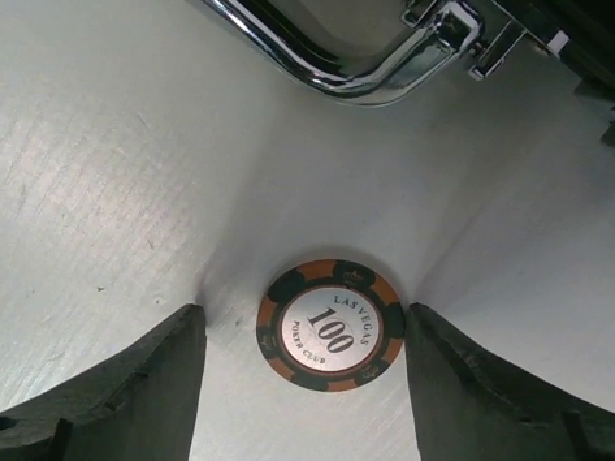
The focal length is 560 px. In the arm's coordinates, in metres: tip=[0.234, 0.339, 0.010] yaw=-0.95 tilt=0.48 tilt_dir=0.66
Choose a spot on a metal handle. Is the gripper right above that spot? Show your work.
Metal handle: pixel (366, 81)
Spot straight below the gripper: (305, 311)
Gap right in the picture ≈ 0.012 m
Gap up in the picture ≈ 0.061 m
Picture right, in the arm's axes = (cos(yaw), sin(yaw)) = (cos(-0.95), sin(-0.95)) = (0.582, -0.813)
Picture up, in the arm's axes = (-sin(yaw), cos(yaw)) = (0.813, 0.582)
Move = gap right * picture right + gap up * picture up = 0.012 * (0.582, -0.813) + 0.061 * (0.813, 0.582) = (0.057, 0.026) m
Target = tip + move = (0.234, 0.339) + (0.057, 0.026) = (0.291, 0.365) m
Distance to move = sqrt(0.057^2 + 0.026^2) = 0.063 m
Lined up (within 0.02 m)? 0.063 >= 0.02, so no
